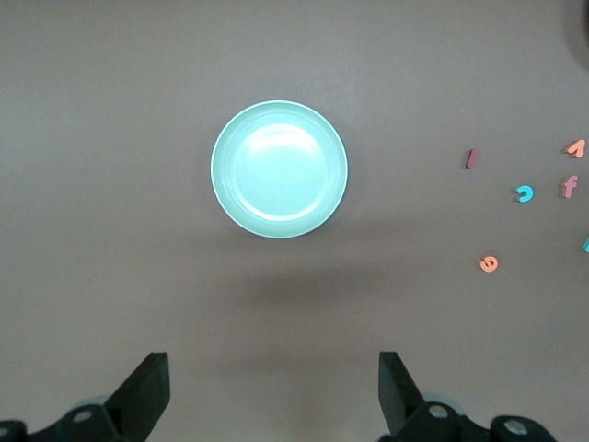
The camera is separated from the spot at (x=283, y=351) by 59.3 cm.
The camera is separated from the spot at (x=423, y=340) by 58.4 cm.
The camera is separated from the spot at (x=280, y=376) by 60.1 cm.
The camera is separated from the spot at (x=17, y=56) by 51.5 cm.
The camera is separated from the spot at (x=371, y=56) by 50.7 cm.
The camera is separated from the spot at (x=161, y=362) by 14.2 cm.
